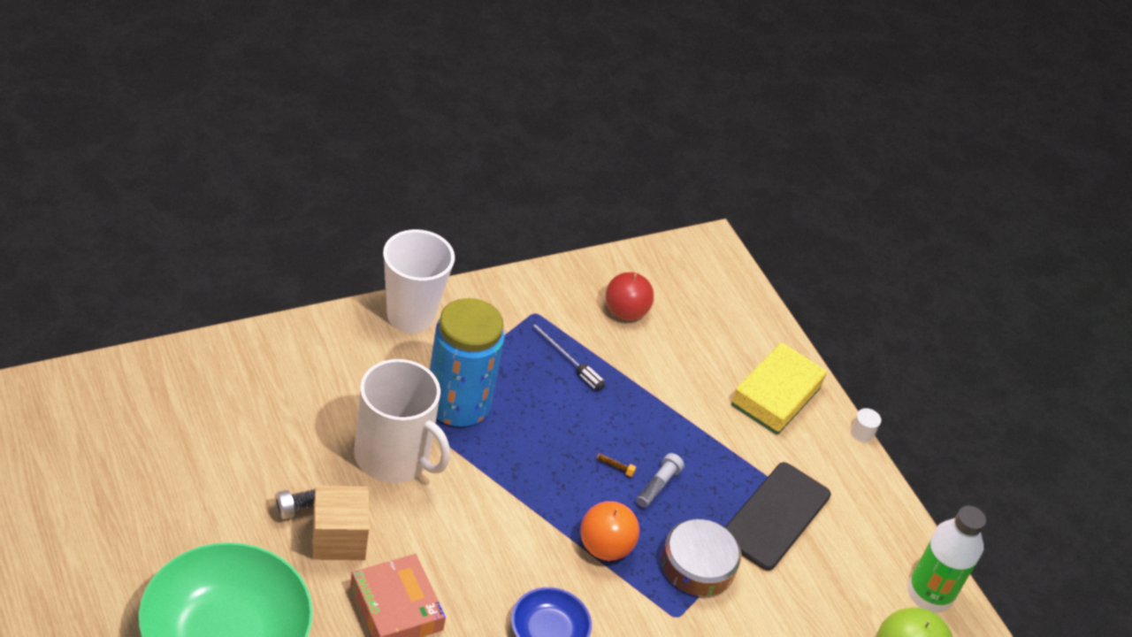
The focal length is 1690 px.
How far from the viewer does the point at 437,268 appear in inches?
80.27

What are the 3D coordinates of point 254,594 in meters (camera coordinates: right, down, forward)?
(-0.324, 0.286, 1.755)

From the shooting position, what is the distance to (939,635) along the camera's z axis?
1771mm

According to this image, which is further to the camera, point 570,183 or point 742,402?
point 570,183

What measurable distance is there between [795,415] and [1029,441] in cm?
130.2

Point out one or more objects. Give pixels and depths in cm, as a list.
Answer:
- screwdriver (581,368): 203.2 cm

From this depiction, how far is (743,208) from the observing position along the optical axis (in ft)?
11.569

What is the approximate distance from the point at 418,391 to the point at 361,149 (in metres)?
1.648

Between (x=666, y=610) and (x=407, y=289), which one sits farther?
(x=407, y=289)

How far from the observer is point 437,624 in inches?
68.99

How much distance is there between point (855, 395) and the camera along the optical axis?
3.211m

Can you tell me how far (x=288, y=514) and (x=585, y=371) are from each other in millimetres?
413

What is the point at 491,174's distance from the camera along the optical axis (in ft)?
11.398

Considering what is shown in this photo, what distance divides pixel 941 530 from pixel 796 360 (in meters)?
0.327

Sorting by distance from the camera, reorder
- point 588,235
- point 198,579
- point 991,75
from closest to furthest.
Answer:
point 198,579 < point 588,235 < point 991,75

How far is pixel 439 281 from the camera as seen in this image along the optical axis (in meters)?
1.982

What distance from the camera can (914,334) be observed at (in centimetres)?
334.8

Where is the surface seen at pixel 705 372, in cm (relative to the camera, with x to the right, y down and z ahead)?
(17.1, 6.7, 207.9)
